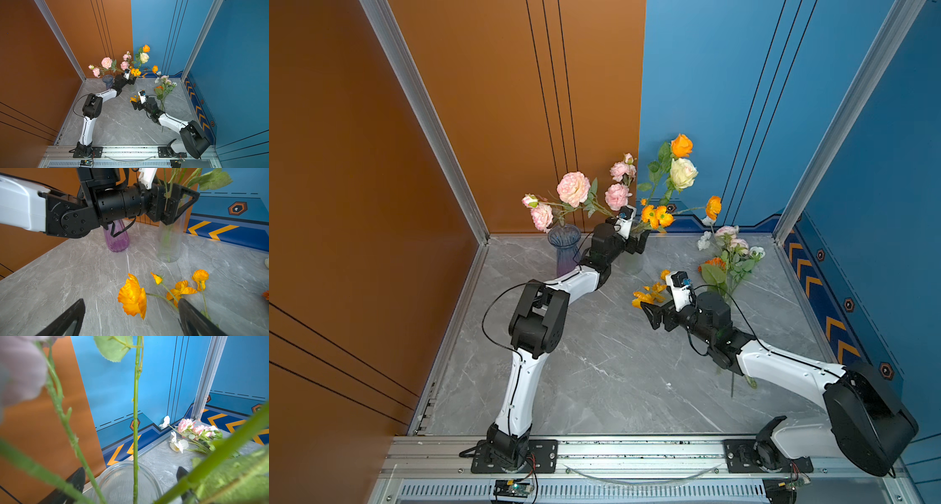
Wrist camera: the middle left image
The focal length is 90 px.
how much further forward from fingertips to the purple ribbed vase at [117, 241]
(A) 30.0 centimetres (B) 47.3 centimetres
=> (A) 30.0 centimetres
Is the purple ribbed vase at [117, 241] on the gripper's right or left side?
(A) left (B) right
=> (A) left
